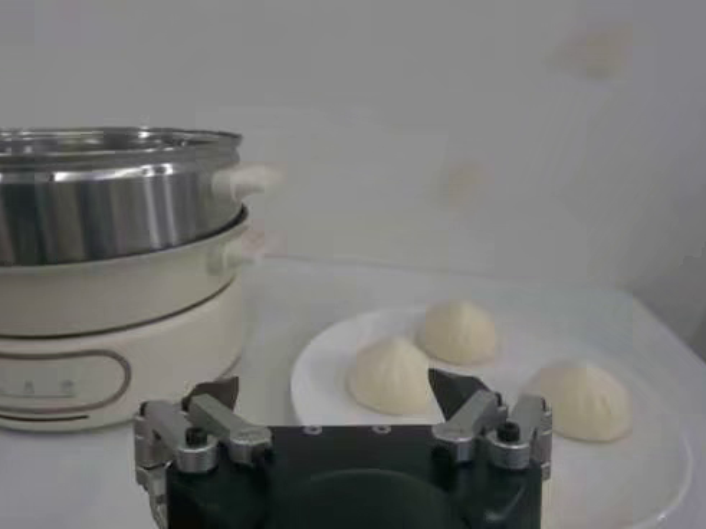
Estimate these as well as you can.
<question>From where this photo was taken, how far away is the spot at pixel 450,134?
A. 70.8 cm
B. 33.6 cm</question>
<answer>A</answer>
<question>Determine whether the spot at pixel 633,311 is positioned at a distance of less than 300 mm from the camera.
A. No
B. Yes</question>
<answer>A</answer>
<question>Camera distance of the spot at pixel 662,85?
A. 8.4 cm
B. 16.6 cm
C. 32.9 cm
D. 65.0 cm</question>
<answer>D</answer>
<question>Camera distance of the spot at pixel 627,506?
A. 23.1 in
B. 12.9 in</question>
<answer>B</answer>
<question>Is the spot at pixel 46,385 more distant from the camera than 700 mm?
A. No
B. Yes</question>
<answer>A</answer>
